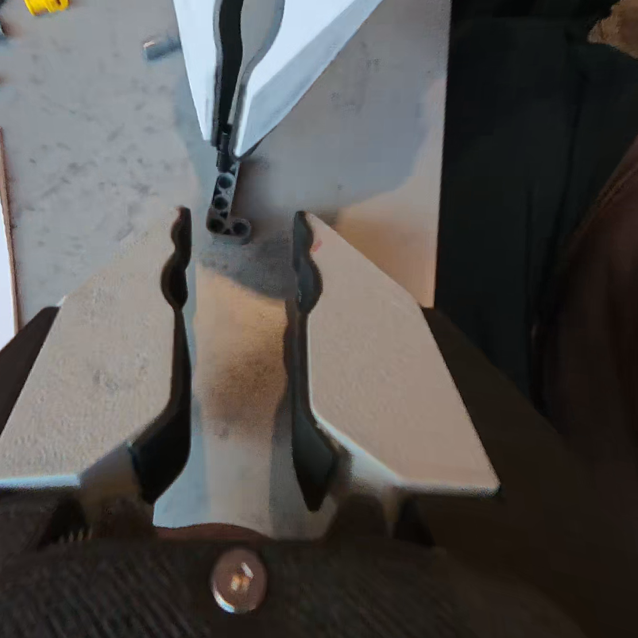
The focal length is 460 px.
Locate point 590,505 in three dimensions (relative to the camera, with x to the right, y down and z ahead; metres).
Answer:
(0.034, 0.023, 0.072)

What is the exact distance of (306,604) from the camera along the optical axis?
5.3cm

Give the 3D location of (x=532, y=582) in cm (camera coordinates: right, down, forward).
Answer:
(2.3, 2.9, 6.3)

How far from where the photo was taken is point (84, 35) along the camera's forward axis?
0.524 ft

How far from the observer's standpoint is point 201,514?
142 millimetres

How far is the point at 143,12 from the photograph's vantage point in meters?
0.166

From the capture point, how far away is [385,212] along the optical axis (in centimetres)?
16.8

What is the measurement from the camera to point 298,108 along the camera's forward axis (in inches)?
6.68

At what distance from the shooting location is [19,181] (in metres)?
0.146

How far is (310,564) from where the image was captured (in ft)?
0.183

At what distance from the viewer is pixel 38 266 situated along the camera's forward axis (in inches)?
5.65
